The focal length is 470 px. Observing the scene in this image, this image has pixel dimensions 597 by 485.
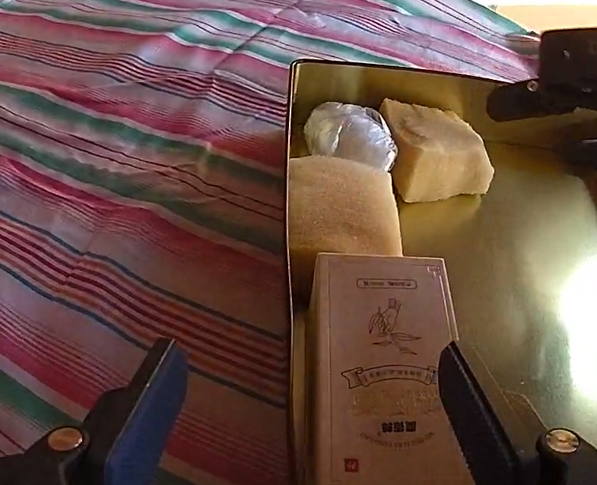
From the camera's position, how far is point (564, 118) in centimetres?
30.5

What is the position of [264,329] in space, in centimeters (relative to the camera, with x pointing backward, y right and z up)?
(-21.5, -1.6, -4.1)

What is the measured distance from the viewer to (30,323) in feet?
0.65

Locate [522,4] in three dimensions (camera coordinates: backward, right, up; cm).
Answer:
(-81.5, 47.5, 50.1)

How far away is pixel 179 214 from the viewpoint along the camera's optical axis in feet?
0.83

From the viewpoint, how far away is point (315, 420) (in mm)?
139

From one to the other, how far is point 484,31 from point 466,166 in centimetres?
29.0

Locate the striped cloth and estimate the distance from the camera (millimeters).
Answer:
[49, 147], 276 millimeters

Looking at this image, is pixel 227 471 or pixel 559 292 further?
pixel 559 292

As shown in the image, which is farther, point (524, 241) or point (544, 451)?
point (524, 241)

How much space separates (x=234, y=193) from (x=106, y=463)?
208 mm

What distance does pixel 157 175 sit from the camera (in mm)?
269

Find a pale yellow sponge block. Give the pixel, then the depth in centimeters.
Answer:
(436, 154), 25.7 centimeters

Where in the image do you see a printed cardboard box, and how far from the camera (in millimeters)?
[383,375], 149 millimeters

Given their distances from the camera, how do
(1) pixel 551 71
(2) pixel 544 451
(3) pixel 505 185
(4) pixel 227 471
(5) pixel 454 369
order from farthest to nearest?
(3) pixel 505 185 > (4) pixel 227 471 > (1) pixel 551 71 > (5) pixel 454 369 > (2) pixel 544 451

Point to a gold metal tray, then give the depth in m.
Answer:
(543, 268), 0.255 m

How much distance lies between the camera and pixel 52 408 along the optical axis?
175mm

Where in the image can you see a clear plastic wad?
(349,139)

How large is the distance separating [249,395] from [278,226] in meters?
0.10

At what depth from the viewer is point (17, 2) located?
16.39 inches

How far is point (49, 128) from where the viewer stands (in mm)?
287

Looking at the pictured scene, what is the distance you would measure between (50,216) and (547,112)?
0.863 feet
